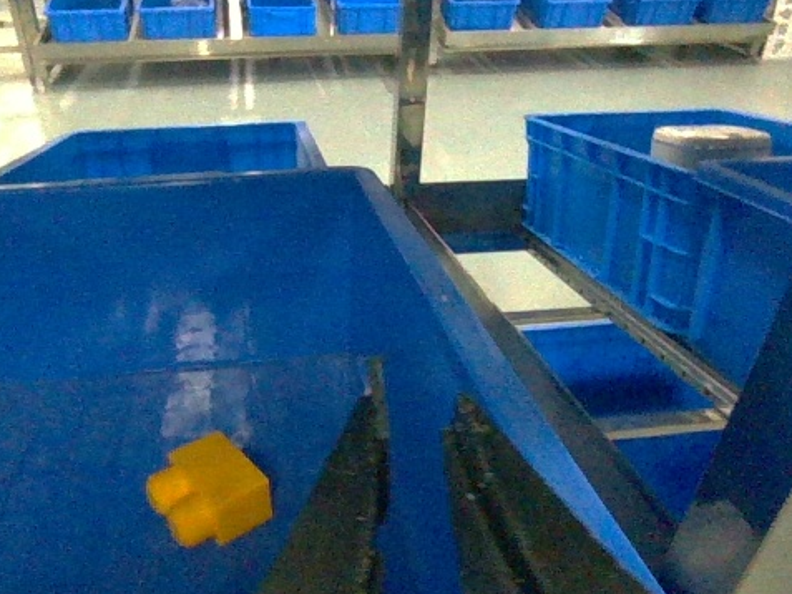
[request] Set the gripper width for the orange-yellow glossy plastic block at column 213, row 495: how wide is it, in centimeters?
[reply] 5.7 centimeters
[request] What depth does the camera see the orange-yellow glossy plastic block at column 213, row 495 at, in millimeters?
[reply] 387 millimeters
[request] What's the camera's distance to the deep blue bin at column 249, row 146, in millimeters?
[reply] 907 millimeters
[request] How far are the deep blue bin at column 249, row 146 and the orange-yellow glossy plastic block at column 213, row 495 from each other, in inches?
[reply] 23.8 inches
